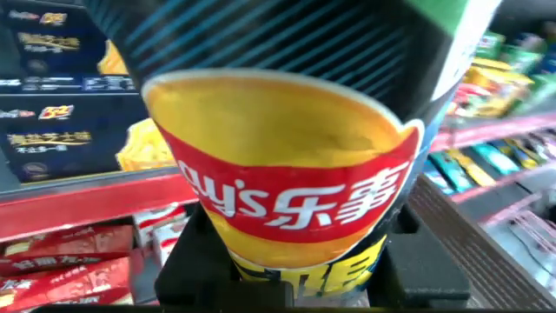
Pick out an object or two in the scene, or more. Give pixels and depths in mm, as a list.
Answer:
- can (287, 174): 46 mm

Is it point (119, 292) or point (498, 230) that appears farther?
point (498, 230)

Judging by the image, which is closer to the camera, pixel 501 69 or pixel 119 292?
pixel 119 292

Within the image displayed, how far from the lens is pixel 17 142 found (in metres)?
0.248

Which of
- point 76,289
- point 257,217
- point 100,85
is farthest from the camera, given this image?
point 76,289

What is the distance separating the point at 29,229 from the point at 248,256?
31.8 centimetres

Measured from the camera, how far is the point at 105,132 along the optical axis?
277mm

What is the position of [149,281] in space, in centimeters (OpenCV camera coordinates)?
(-25.6, 25.5, 58.3)

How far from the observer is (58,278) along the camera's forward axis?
1.566ft

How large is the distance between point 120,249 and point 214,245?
53.9 cm

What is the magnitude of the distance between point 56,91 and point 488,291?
2.112 ft

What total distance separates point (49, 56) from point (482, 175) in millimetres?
1284

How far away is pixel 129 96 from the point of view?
264mm

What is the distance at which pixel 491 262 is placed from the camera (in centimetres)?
45.9

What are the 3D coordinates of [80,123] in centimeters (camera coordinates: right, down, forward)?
(-17.8, -3.0, 26.1)

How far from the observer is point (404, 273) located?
2.86 inches

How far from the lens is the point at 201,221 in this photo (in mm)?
91

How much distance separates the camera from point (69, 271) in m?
0.488
